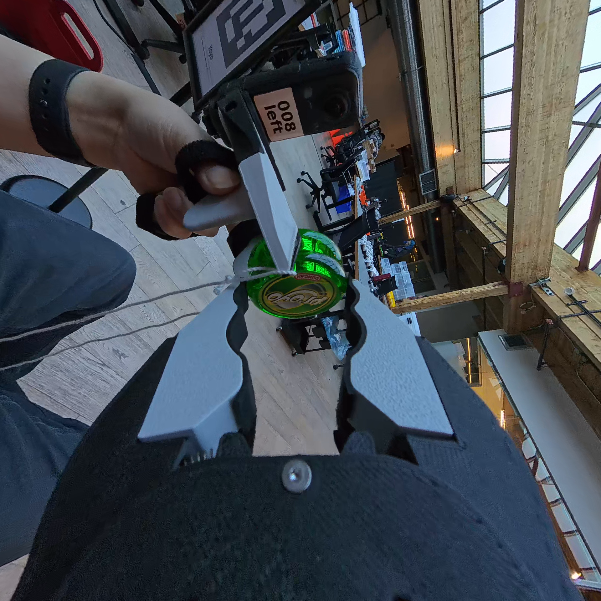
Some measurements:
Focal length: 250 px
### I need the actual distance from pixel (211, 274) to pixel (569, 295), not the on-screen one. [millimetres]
I get 5540 millimetres.

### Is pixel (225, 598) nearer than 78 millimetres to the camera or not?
Yes.

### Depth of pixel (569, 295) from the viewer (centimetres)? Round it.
Close to 410 centimetres.

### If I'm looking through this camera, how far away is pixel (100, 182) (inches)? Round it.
42 inches from the camera.

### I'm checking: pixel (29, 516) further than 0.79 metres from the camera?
No.

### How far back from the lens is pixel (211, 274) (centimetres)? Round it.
About 157 centimetres.

